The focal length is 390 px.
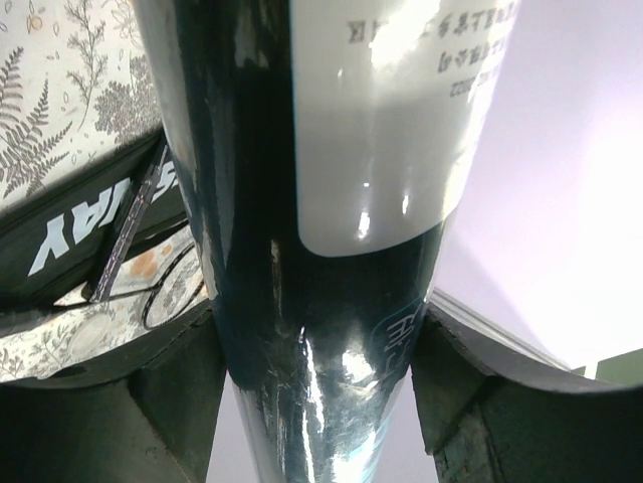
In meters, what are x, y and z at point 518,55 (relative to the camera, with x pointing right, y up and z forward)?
(0.278, 0.268, 0.550)

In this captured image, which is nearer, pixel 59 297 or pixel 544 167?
pixel 59 297

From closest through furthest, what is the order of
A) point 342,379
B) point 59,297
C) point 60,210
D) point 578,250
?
1. point 342,379
2. point 60,210
3. point 59,297
4. point 578,250

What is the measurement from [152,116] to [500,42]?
1.340 feet

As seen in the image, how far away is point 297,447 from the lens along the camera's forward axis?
0.12 meters

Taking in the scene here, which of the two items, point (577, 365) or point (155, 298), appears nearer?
point (155, 298)

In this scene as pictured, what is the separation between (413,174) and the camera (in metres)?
0.07

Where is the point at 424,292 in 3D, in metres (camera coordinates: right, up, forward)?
(0.025, -0.012, 0.098)

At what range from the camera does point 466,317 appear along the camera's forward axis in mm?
1076

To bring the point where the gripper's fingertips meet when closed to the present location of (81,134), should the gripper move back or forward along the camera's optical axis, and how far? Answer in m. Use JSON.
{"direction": "forward", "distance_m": 0.183}

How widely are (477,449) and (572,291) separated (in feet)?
2.98

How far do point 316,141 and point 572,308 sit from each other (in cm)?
99.5

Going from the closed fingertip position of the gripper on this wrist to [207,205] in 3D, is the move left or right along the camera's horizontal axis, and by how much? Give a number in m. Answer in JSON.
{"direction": "left", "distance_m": 0.020}

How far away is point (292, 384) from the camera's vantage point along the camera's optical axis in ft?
0.33

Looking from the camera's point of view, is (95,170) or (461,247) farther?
(461,247)

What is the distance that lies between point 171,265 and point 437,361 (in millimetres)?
619

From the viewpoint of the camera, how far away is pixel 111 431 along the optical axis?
0.06m

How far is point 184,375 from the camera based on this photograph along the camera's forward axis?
0.09m

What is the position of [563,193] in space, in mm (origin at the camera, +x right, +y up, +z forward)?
(415, 89, 671)

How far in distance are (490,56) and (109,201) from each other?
424mm

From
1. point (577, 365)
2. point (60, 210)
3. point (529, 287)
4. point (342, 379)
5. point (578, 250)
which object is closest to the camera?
point (342, 379)

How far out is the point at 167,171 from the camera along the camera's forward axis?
47.0cm

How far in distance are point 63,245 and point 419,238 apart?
404 millimetres

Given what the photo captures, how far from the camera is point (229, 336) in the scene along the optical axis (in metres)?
0.10

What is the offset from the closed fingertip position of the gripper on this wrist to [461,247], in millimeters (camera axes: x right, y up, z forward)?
(322, 15, 755)

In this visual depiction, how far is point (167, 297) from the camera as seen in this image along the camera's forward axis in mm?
714

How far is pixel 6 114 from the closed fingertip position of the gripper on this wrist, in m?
0.27
